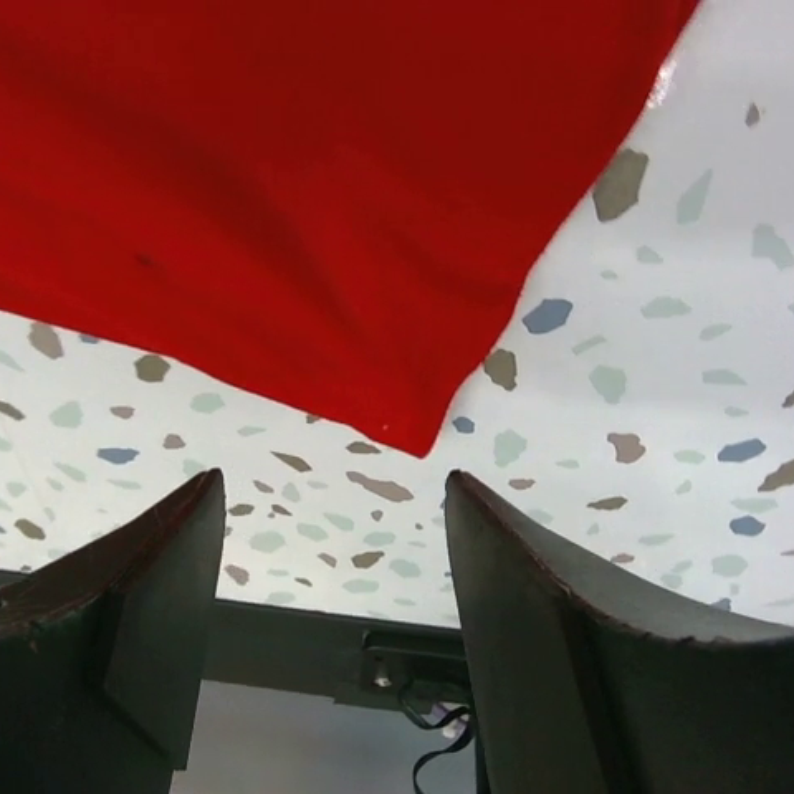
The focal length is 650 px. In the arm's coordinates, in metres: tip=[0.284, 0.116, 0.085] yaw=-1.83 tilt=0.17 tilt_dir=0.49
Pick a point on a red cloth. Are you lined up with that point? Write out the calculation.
Red cloth: at (301, 199)
Where the gripper would land: (363, 296)
Gap right in the picture: about -0.018 m
Gap up in the picture: about 0.032 m
Picture right, in the arm's axes = (cos(yaw), sin(yaw)) = (cos(-1.83), sin(-1.83)) = (-0.256, -0.967)
Picture up, in the arm's axes = (-sin(yaw), cos(yaw)) = (0.967, -0.256)
Move = gap right * picture right + gap up * picture up = -0.018 * (-0.256, -0.967) + 0.032 * (0.967, -0.256) = (0.036, 0.009) m
Target = tip + move = (0.284, 0.116) + (0.036, 0.009) = (0.320, 0.125) m
Distance to move = sqrt(0.036^2 + 0.009^2) = 0.037 m
Lined up (within 0.02 m)? 0.037 >= 0.02, so no
